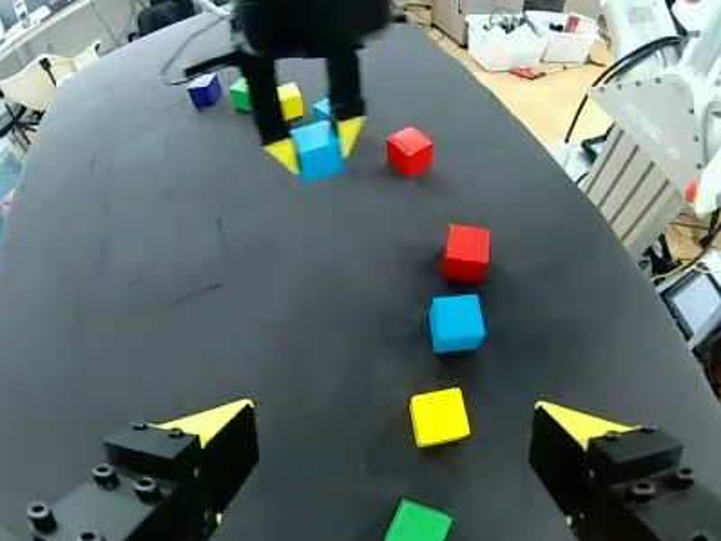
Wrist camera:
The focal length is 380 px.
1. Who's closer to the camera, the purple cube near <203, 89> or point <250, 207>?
point <250, 207>
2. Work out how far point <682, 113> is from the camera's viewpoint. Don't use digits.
thirty-five centimetres
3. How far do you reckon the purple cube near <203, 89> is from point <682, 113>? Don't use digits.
sixty-four centimetres
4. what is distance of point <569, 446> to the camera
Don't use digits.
eight centimetres
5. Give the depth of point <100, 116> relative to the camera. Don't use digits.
forty-six centimetres
